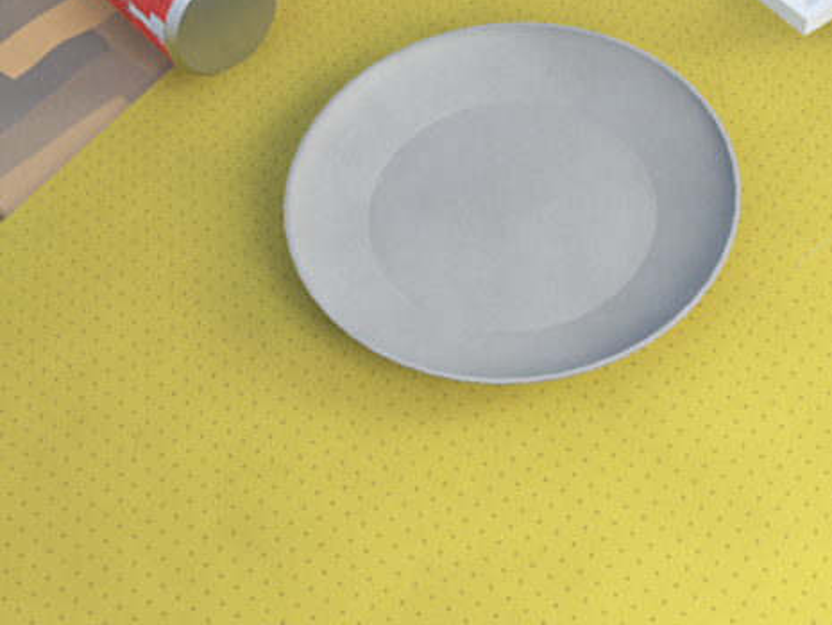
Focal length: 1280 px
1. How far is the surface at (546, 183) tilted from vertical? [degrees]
90
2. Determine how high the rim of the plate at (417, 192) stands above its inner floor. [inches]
0.7
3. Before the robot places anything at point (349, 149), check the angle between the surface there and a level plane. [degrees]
21
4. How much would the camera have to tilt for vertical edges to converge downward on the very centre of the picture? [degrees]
34
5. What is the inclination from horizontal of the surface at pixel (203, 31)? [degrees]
90
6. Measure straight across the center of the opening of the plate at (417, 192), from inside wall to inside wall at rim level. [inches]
7.9
